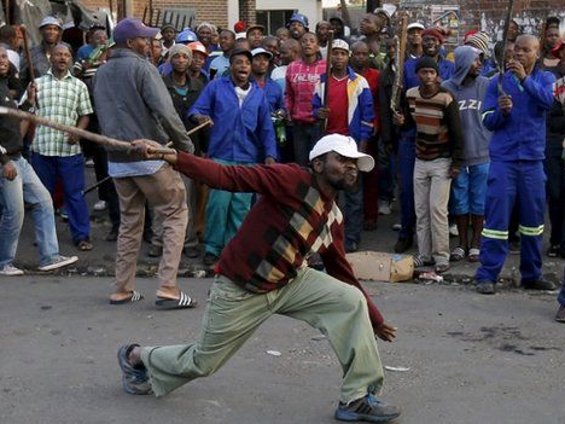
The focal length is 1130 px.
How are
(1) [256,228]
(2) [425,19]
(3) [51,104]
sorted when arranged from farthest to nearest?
(2) [425,19] > (3) [51,104] > (1) [256,228]

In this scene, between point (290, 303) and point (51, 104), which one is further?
point (51, 104)

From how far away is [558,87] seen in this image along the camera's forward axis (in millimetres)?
7994

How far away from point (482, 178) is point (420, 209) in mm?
689

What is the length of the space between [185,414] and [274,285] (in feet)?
2.78

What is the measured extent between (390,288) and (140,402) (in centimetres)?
341

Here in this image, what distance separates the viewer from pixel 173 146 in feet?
26.1

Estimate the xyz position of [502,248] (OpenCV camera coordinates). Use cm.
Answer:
(170, 28, 867)

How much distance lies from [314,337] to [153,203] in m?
1.63

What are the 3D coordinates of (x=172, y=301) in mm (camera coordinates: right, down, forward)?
(-797, 644, 8124)

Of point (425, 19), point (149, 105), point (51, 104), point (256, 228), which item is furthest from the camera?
point (425, 19)

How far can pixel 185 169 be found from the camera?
5.37 m

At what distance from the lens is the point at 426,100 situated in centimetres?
962

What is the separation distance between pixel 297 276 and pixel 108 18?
10142 mm

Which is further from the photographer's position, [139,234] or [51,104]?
[51,104]

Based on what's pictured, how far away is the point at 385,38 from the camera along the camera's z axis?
495 inches

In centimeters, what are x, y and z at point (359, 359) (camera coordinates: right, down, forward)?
(38, 74, 563)

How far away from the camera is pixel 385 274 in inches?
367

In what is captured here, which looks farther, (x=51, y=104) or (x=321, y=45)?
(x=321, y=45)

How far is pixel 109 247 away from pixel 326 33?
395cm

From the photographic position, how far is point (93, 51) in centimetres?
1276

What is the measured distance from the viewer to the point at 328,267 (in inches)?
236

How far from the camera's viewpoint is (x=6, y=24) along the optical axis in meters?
12.3
